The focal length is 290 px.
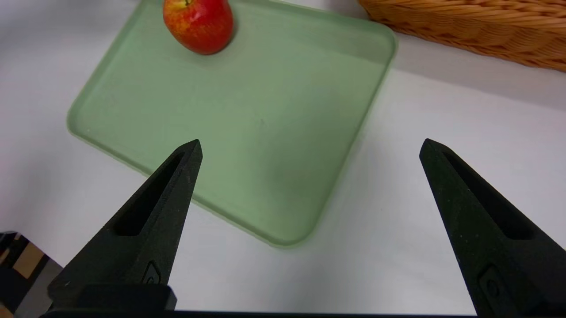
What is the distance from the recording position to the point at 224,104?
351 millimetres

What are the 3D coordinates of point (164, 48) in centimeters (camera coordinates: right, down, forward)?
(-17.1, -15.9, 40.4)

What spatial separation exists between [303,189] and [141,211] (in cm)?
22.2

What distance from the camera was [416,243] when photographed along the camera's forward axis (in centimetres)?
25.9

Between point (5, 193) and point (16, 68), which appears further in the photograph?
point (16, 68)

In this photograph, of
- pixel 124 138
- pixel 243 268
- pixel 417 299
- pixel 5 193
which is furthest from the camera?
pixel 5 193

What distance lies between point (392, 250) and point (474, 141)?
0.131 meters

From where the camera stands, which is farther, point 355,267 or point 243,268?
point 243,268

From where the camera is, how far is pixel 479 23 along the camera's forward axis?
0.809 feet

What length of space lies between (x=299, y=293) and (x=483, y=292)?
0.217 m

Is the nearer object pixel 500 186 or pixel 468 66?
pixel 500 186

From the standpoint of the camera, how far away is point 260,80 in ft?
1.144

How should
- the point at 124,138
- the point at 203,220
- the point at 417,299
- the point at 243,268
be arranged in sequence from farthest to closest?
the point at 124,138
the point at 203,220
the point at 243,268
the point at 417,299

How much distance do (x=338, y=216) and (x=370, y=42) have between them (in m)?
0.201

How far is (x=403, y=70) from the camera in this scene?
0.311m

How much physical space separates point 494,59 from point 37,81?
628 mm

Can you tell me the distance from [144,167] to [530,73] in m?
0.431

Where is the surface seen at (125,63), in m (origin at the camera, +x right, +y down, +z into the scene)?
(-0.231, -0.142, 0.414)

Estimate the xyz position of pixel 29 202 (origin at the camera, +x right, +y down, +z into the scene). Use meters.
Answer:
(-0.344, 0.056, 0.382)

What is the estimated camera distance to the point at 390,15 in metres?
0.297

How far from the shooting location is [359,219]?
0.277 meters

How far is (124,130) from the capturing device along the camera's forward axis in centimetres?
37.7

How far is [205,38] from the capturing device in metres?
0.335
